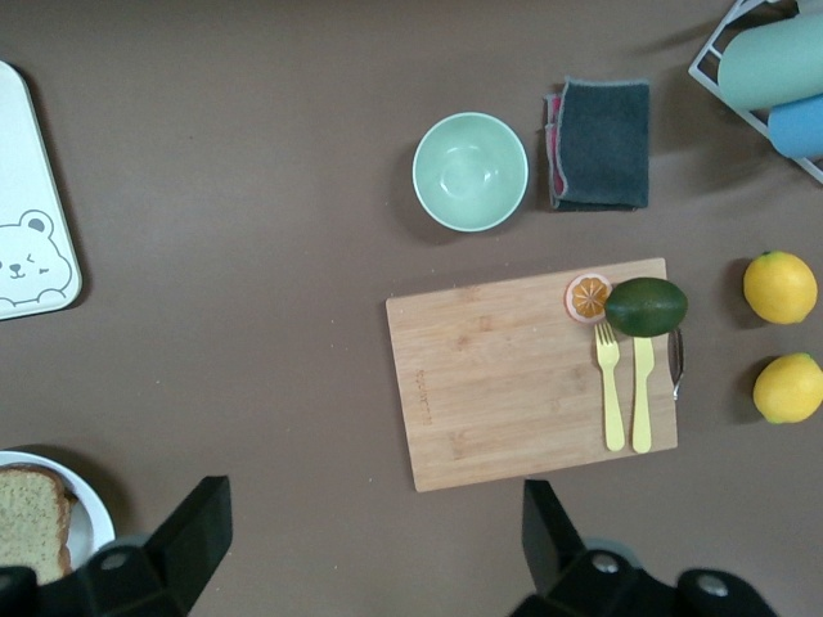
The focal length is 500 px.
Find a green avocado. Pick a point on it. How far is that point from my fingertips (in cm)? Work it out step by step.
Where the fingertips would meet: pixel (381, 491), depth ≈ 16.4 cm
Green avocado: pixel (647, 307), depth ≈ 52.3 cm
Ahead = object depth - fingertip depth = 52.3 - 16.4 = 35.9 cm
Right of the fingertips ≈ 25.7 cm
Down from the fingertips ≈ -6.3 cm
Straight-line distance = √(ahead² + right² + down²) = √(35.9² + 25.7² + (-6.3)²) = 44.6 cm
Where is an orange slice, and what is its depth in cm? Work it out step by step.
Position in the image: (587, 292)
Opposite edges: (580, 321), (593, 273)
Size in pixels = √((593 - 580)² + (321 - 273)²) = 50 px
True size ≈ 5.7 cm
Distance = focal length · true size / size in pixels = 500 · 5.7 / 50 = 57.0 cm
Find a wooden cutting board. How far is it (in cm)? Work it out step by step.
Position in the image: (498, 373)
Opposite edges: (524, 277), (554, 469)
Size in pixels = √((554 - 524)² + (469 - 277)²) = 194 px
True size ≈ 23.9 cm
Distance = focal length · true size / size in pixels = 500 · 23.9 / 194 = 61.6 cm
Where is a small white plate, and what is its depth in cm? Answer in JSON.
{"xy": [90, 527], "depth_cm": 57.6}
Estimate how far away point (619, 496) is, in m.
0.628
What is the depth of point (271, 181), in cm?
55.3
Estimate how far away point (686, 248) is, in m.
0.589
